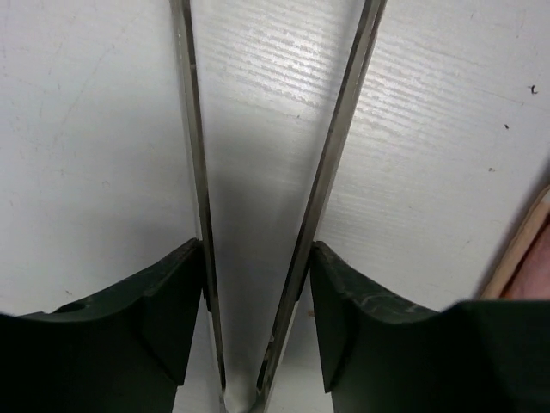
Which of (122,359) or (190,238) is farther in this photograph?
(190,238)

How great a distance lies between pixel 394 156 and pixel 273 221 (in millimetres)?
58

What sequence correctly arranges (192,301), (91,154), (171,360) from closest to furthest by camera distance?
(171,360) → (192,301) → (91,154)

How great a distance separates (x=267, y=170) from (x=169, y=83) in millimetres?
52

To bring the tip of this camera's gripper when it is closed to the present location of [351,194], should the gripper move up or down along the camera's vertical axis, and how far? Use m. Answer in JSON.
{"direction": "up", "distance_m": 0.023}

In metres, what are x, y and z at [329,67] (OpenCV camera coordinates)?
(0.024, -0.056, 0.133)

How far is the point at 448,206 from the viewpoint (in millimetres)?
148

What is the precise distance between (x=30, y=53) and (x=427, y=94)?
0.159 m

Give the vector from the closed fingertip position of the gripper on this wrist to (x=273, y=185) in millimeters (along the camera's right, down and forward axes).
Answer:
(8, -27, -5)

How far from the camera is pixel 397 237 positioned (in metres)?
0.151

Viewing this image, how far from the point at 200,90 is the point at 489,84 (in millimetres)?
117

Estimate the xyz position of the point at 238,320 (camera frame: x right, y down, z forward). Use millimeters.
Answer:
(-14, 53, 160)

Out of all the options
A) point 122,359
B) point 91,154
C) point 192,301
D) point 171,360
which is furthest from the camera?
point 91,154

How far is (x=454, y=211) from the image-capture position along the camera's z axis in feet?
0.486

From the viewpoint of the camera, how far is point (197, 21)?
0.129m

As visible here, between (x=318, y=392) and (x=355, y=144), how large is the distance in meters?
0.125

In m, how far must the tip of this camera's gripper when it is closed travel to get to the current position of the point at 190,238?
0.030

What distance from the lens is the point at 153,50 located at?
131 millimetres

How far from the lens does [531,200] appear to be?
0.147 meters

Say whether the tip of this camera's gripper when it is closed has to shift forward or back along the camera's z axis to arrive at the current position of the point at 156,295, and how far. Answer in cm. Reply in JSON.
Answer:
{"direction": "back", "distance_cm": 6.3}

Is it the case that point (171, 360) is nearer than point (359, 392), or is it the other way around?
point (359, 392)

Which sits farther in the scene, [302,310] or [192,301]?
[302,310]

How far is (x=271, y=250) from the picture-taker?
0.497ft

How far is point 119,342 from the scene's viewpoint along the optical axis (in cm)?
6.6

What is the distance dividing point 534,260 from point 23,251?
0.226 meters

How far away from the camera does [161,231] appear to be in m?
0.149

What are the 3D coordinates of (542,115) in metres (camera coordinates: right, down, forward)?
(0.114, -0.039, 0.139)
